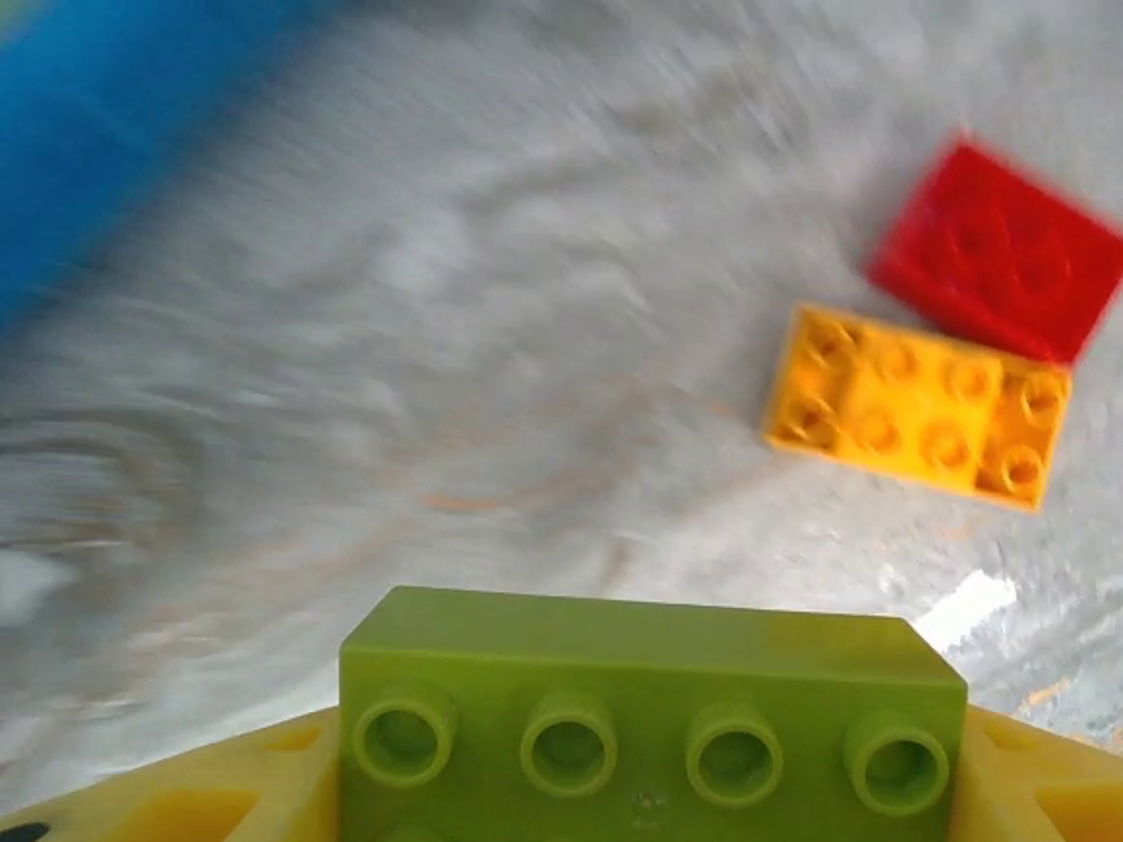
Is it false or true that the red lego near column 992, row 252 lies on the side of the lime green brick near column 562, row 763 opposite the right?
Answer:
False
Stretching a string straight from the camera to each, which of the lime green brick near column 562, row 763 or the orange lego near column 949, row 415 needs less string?
Answer:
The lime green brick
In top-left-origin pixel coordinates, is the y of the orange lego near column 949, row 415 minus the y of the lime green brick near column 562, row 763 negative or positive?
Answer:
Negative
To narrow the gap between the orange lego near column 949, row 415 and the lime green brick near column 562, row 763 by nudging only the lime green brick near column 562, row 763, which side of the lime green brick near column 562, row 763 do you touch, left or right, in the camera's view?
Answer:
Left
Suppose the lens is sharp at the distance of the orange lego near column 949, row 415. Is the lime green brick near column 562, row 763 blurry from being in front of the focus or behind the focus?
Answer:
In front of the focus
